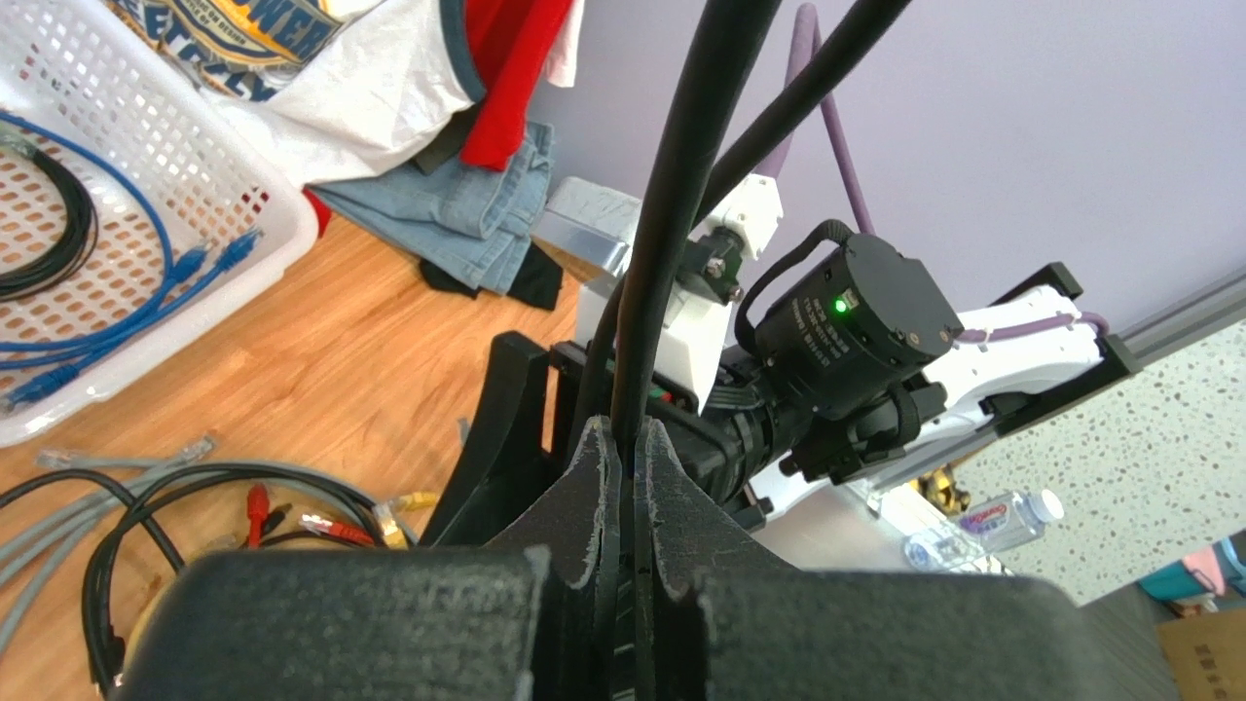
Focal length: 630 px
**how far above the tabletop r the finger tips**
around 38.6 centimetres

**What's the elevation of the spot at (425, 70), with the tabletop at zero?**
around 16.6 centimetres

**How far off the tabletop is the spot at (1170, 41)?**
around 51.9 centimetres

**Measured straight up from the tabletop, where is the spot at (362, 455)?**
around 0.0 centimetres

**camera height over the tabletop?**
around 49.7 centimetres

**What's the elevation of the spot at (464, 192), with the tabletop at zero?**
around 6.1 centimetres

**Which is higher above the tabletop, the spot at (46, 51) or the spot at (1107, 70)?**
the spot at (1107, 70)

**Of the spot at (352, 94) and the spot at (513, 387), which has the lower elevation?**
the spot at (352, 94)

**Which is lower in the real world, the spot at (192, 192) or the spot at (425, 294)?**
the spot at (425, 294)

